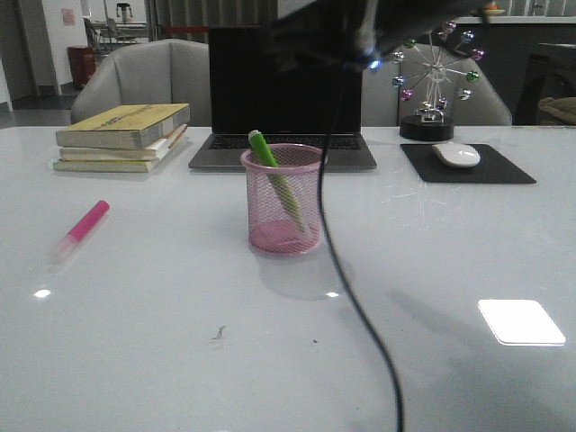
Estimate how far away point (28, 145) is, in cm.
87.5
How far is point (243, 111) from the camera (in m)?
0.887
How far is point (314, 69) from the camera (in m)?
0.866
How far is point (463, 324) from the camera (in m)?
0.366
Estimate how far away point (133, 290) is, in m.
0.415
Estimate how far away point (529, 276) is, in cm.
43.0
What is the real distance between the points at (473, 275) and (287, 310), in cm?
19.0
